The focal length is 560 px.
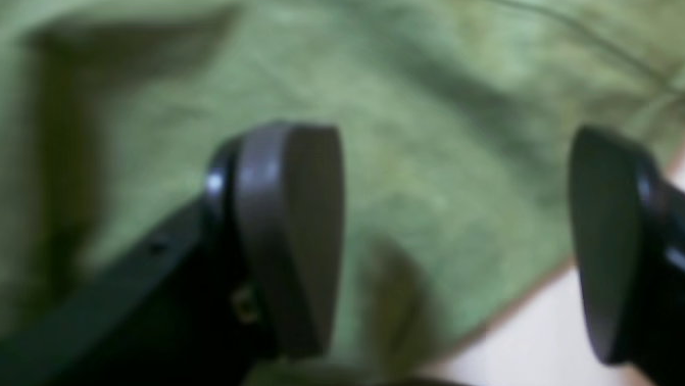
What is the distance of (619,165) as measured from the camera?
8.2 centimetres

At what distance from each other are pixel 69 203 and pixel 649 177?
0.14 metres

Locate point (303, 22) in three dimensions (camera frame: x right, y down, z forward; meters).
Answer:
(-0.009, -0.045, 0.156)

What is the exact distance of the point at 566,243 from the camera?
0.459ft

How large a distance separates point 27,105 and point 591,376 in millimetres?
155

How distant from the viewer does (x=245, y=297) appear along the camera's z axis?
0.09m

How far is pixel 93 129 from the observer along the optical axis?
0.523 feet

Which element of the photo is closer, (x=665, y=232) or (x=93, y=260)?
(x=665, y=232)

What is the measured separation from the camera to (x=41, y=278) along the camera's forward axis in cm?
15.1

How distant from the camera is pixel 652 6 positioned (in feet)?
0.45

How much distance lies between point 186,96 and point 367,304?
0.07m

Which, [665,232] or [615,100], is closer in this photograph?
[665,232]

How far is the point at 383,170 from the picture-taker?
0.15 metres

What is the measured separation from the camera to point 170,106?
161 millimetres

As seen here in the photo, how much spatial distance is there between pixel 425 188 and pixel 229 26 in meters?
0.07

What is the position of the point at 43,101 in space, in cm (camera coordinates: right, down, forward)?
(-7.1, -2.2, 15.3)

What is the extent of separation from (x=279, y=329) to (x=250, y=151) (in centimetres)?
2.9

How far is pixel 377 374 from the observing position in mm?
144

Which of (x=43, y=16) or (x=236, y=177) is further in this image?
(x=43, y=16)

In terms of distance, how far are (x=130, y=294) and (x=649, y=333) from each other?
0.07 m

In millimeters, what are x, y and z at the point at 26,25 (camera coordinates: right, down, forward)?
(-73, -40, 151)
